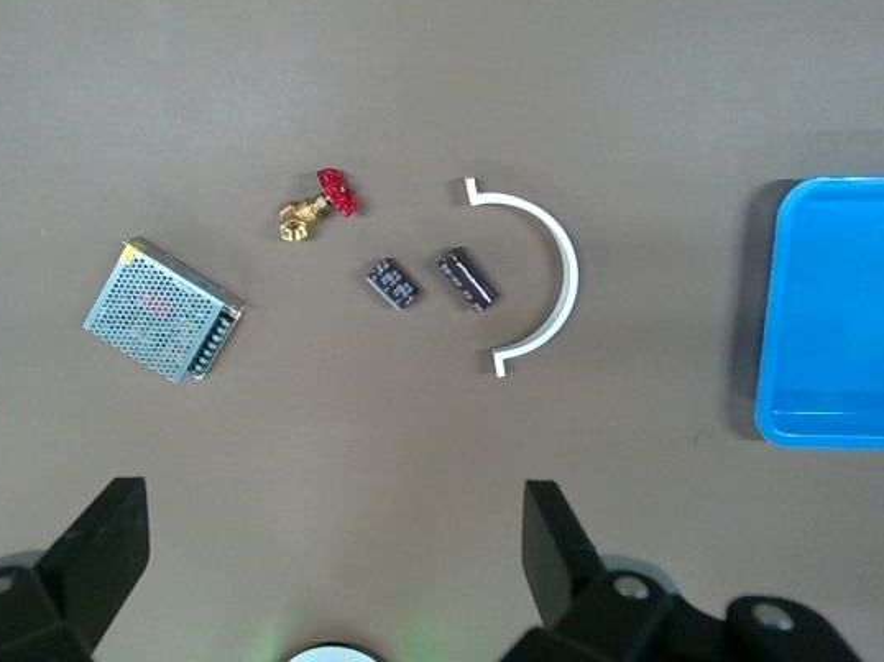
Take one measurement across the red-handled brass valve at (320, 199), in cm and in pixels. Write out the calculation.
Real size ~ 7.2 cm
Edges: (281, 219), (347, 186)
Apparent size = sqrt((347 - 281)**2 + (219 - 186)**2) = 74 px
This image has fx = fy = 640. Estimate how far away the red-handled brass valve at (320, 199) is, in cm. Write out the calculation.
Distance from the camera = focal length * real size / apparent size = 640 * 7.2 / 74 = 62.3 cm
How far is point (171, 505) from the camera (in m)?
0.699
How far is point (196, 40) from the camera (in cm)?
60.9
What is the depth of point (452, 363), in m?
0.655
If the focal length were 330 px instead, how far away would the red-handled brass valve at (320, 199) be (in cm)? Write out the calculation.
Distance from the camera = focal length * real size / apparent size = 330 * 7.2 / 74 = 32.1 cm
